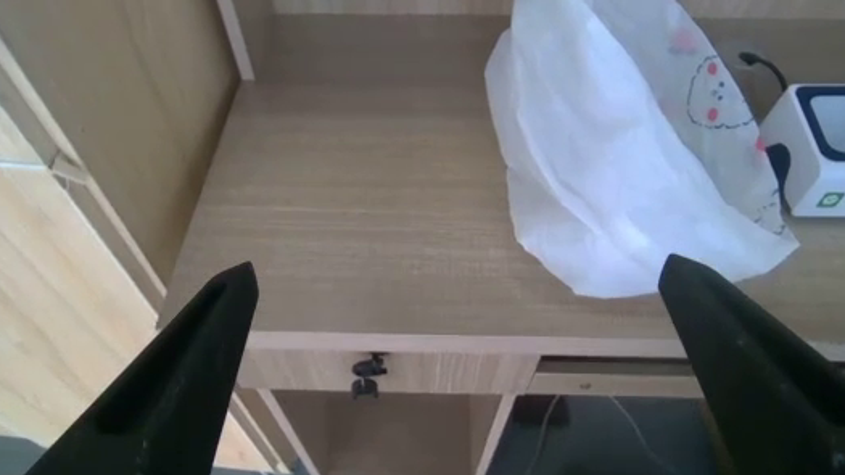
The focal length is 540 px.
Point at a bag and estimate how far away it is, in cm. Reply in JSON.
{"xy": [641, 177], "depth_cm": 38.7}
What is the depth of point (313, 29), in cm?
66.1
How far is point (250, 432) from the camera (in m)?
0.823
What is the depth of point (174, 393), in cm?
8.9
